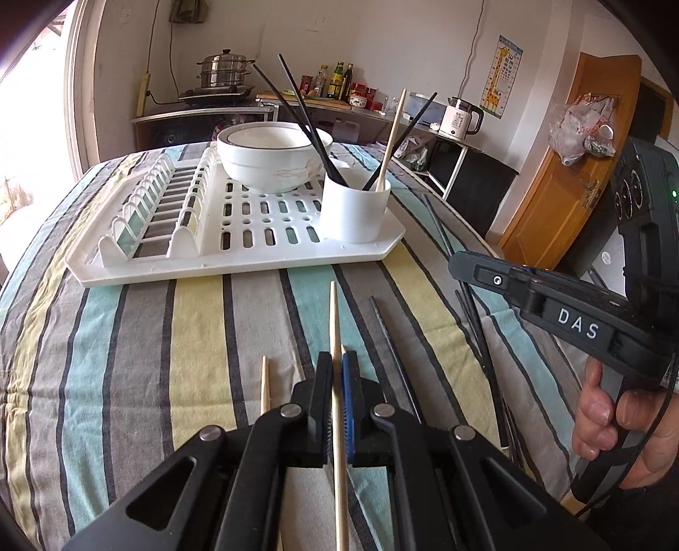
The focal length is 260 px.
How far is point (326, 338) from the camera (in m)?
0.198
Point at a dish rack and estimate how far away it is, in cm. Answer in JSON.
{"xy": [185, 221], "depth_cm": 21.5}
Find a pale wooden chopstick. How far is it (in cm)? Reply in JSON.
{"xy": [392, 132], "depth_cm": 24.6}
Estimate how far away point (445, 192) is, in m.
1.371
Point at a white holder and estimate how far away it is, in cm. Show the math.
Position in the image: (352, 213)
Edges: (322, 201), (385, 210)
Size in the image = sqrt((385 - 322)^2 + (210 - 201)^2) = 64 px
True size: about 6.4 cm
Distance from the camera = focal length * true size / size in the image = 260 * 6.4 / 64 = 26.0 cm
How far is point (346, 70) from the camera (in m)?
1.114
